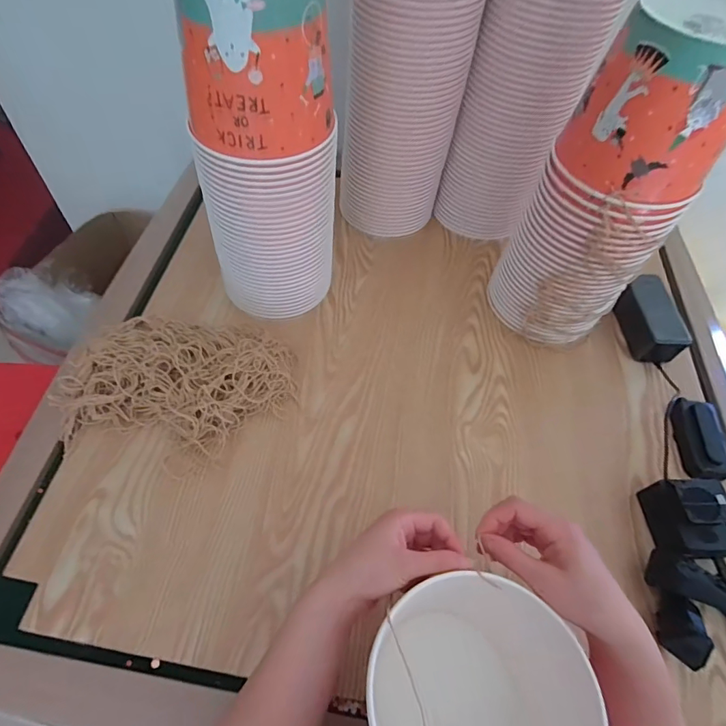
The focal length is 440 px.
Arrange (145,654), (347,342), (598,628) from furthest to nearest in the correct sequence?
(347,342), (145,654), (598,628)

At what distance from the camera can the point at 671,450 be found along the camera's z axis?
0.582m

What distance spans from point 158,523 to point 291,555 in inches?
6.00

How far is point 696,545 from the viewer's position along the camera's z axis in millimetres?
470

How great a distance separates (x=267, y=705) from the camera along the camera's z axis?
31.5cm

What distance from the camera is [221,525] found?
472 mm

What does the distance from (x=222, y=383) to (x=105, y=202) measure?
3.018 ft

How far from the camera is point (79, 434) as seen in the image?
0.509 m

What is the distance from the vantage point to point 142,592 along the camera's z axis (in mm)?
429

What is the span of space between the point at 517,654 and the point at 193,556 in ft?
1.117

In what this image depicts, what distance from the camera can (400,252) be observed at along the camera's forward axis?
75.3 centimetres

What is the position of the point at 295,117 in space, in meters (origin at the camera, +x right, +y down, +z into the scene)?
(-0.066, -0.234, 0.433)

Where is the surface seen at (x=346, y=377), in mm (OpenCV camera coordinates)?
(-24, 22, 593)

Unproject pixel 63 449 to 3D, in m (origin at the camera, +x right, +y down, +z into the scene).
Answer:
(-0.360, 0.104, 0.501)

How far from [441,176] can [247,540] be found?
62.3 cm

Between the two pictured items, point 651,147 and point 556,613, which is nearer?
point 556,613

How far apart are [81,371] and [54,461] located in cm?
11.0

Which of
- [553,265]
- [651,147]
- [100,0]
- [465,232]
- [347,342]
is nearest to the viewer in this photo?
[651,147]

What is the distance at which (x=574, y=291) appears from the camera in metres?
0.569

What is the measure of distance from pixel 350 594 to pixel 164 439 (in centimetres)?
30.3

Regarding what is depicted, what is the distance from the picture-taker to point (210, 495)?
48.6 cm

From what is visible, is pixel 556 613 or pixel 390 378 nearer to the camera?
pixel 556 613
